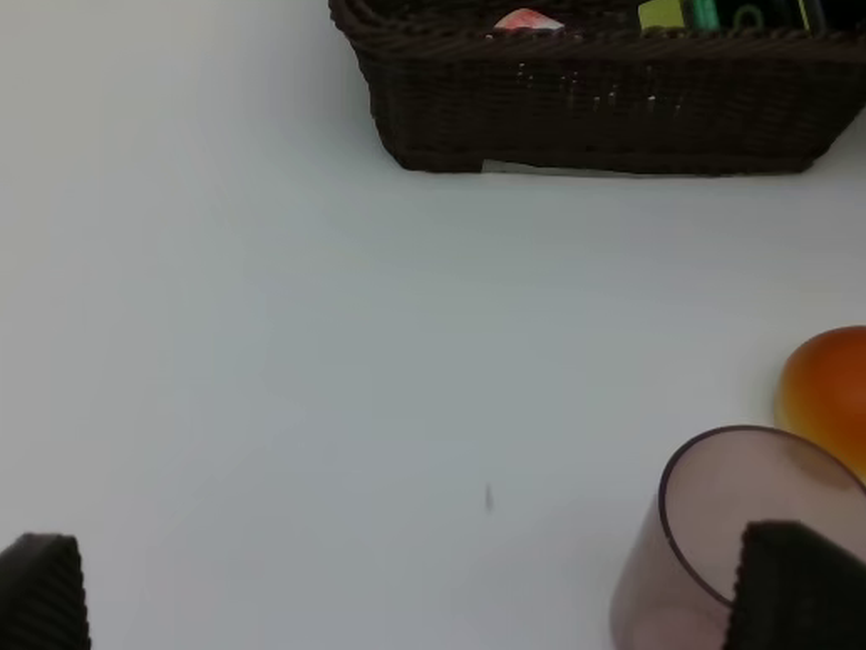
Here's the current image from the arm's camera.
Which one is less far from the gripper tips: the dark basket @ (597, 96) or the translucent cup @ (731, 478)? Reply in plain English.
Nearer: the translucent cup

